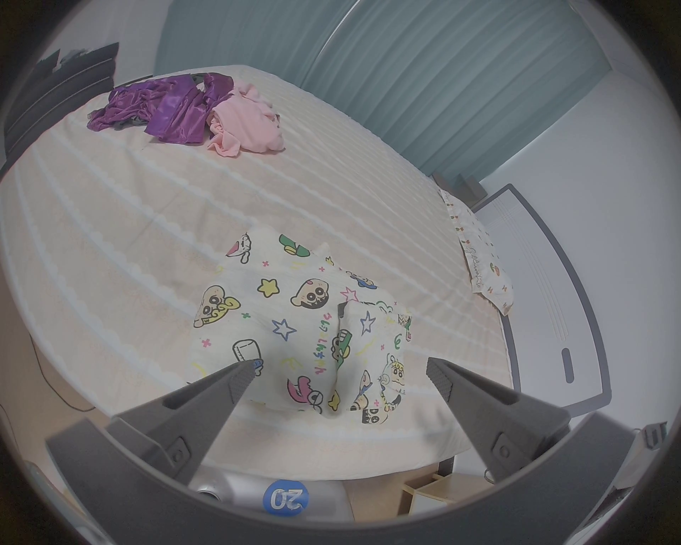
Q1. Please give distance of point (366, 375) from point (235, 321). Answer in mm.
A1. My estimate is 152 millimeters.

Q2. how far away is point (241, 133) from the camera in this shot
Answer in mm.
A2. Approximately 291 millimeters.

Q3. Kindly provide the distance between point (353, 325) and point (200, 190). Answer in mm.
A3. Straight line: 307 millimeters.

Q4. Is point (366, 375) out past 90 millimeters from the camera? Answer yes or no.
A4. yes

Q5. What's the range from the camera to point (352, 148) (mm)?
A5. Somewhere near 640 millimeters.

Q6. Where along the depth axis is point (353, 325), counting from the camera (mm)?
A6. 198 millimeters or so.

